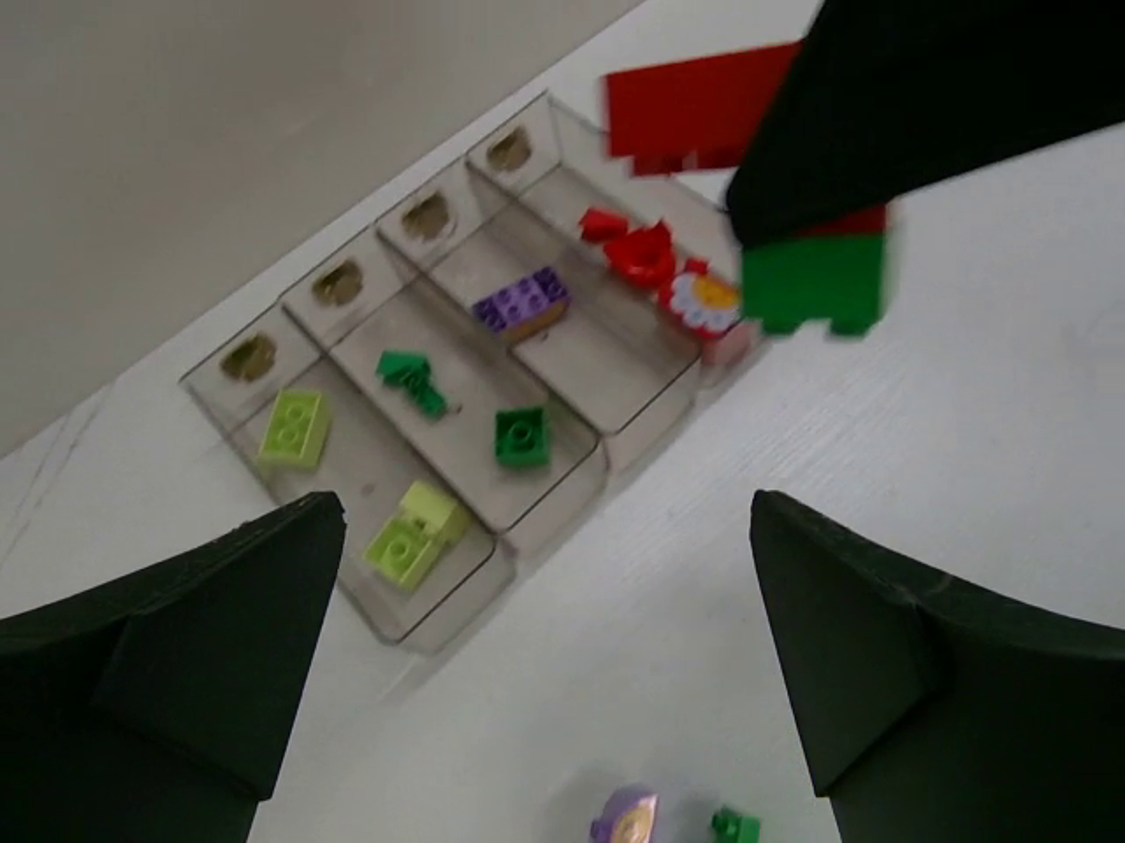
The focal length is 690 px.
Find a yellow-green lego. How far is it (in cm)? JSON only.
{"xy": [428, 508], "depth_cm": 40.3}
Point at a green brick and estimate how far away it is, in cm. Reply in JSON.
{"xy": [299, 420], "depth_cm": 45.3}
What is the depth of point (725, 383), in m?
0.445
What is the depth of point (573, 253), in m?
0.503
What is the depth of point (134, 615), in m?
0.082
